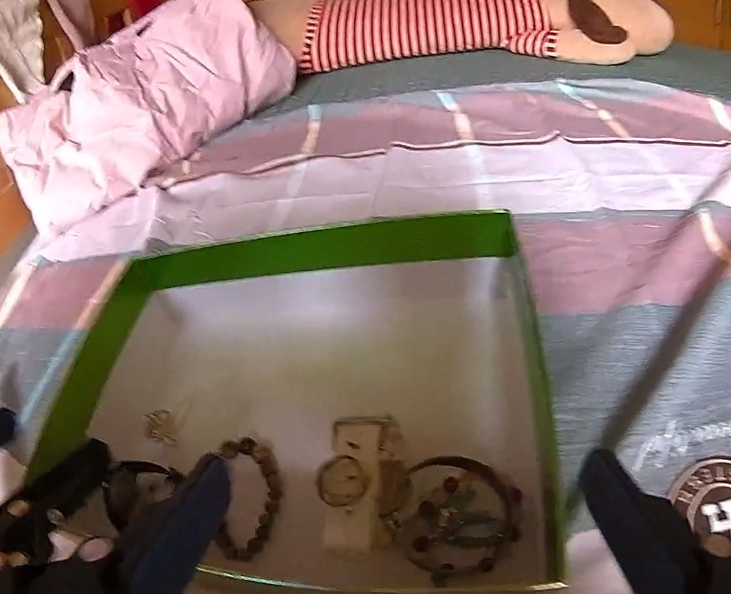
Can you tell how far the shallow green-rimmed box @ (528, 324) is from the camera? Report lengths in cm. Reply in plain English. 19.3 cm from the camera.
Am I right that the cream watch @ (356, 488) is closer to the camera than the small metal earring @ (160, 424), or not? Yes
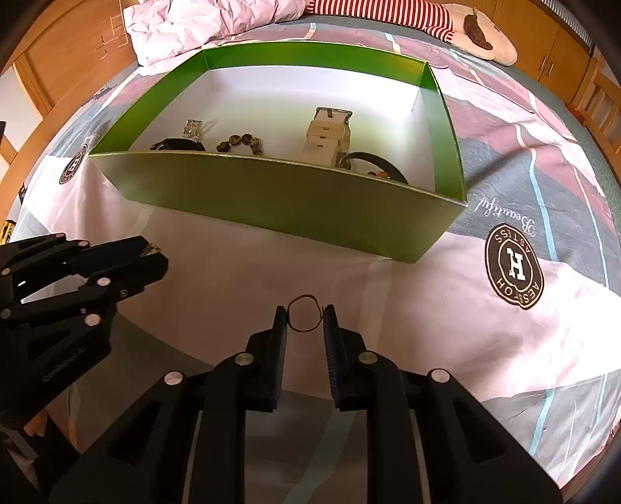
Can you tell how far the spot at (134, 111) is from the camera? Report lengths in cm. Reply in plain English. 15.9 cm from the camera.
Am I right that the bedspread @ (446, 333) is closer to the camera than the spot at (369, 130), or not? Yes
